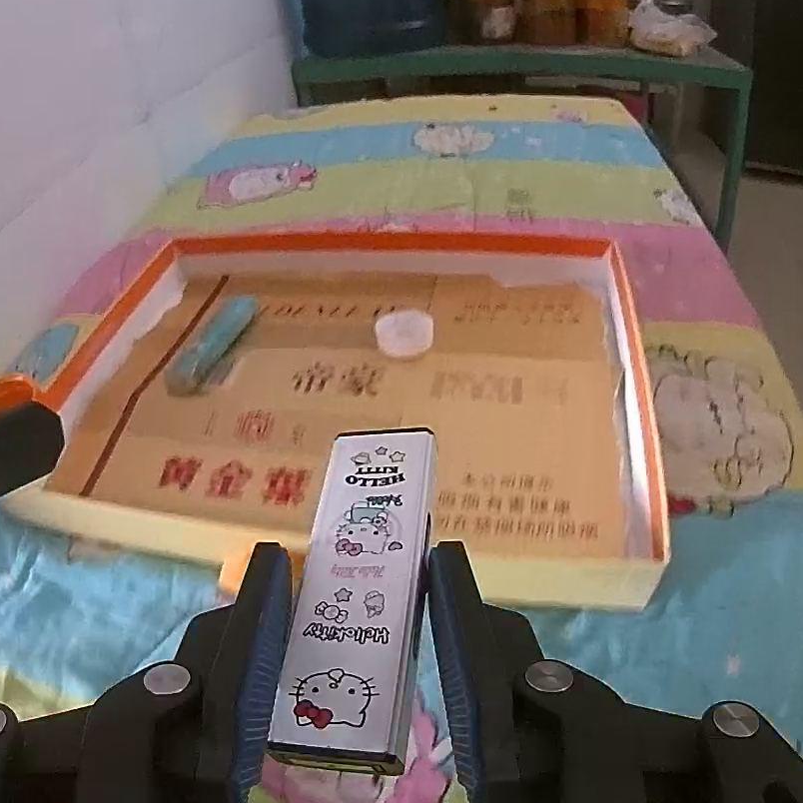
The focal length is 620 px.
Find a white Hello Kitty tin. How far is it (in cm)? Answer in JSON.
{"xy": [344, 701], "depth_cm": 9.8}
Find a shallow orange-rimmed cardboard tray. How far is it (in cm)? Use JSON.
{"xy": [532, 390], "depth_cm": 29.8}
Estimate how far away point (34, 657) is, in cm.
22.0
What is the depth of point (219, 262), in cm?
42.0
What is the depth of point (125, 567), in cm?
25.0
